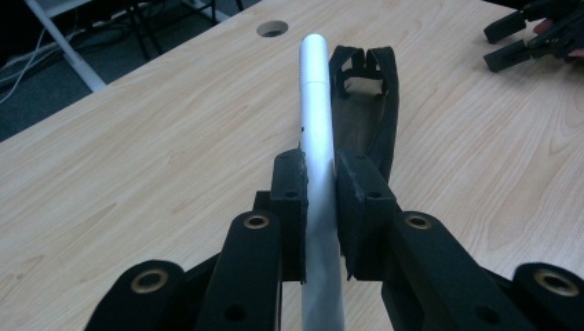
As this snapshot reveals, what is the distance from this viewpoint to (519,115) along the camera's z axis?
314mm

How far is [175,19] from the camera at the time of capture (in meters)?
1.74

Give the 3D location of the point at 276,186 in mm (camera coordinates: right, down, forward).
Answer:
(-4, 6, 83)

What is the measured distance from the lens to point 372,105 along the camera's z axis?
0.34 meters

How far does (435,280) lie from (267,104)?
1.069 ft

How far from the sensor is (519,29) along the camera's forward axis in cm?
36.9

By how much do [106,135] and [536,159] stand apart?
46.0cm

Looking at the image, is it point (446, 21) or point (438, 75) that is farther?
point (446, 21)

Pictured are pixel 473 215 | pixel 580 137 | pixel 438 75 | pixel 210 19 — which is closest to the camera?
pixel 473 215

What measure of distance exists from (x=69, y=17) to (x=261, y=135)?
2033 mm

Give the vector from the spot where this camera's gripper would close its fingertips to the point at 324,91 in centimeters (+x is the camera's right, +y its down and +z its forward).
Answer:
(0.4, -3.8, 1.2)

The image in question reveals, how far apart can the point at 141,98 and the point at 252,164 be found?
20.0 centimetres

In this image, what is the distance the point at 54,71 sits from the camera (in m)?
1.59

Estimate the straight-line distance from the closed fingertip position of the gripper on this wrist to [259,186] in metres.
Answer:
0.18

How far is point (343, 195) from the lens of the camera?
9.2 cm

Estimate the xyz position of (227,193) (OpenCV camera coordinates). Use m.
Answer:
(-0.062, 0.027, 0.291)

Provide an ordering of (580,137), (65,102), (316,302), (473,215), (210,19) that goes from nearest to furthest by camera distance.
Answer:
(316,302) < (473,215) < (580,137) < (65,102) < (210,19)

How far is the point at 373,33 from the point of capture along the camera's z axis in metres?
0.43

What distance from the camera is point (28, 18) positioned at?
1.58 m

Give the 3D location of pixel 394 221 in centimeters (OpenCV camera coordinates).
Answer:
(2.5, 1.4, 7.4)

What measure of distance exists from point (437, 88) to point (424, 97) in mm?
22

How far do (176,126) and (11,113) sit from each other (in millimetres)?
1600

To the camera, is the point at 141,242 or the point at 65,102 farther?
the point at 65,102

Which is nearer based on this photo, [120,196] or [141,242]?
[141,242]

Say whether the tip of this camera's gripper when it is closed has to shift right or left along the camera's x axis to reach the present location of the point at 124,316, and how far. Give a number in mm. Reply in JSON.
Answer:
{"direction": "left", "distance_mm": 38}

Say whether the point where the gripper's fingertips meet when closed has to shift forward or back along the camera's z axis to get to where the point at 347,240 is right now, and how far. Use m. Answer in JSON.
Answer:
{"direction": "back", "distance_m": 0.027}

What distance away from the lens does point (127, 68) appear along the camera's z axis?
1.53m
